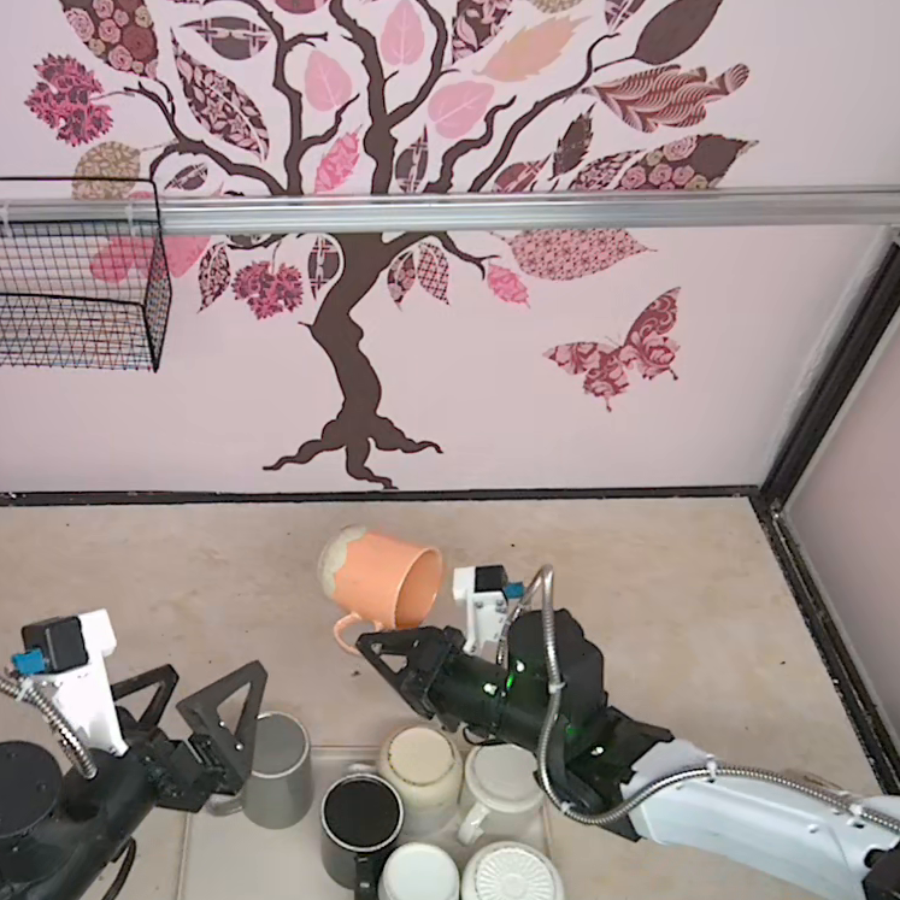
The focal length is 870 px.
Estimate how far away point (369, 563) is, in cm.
80.8
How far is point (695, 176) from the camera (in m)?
0.948
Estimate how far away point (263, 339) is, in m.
1.100
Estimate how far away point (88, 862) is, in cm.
51.3
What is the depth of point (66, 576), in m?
1.155
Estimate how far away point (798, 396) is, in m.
1.186
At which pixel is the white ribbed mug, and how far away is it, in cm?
(513, 890), 79.8 cm
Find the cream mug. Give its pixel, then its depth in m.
(425, 760), 0.875 m
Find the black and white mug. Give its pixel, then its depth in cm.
(419, 890), 78.7 cm
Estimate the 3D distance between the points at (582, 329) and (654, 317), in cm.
9.2
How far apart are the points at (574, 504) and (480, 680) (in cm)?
57.8
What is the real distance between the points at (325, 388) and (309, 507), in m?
0.175
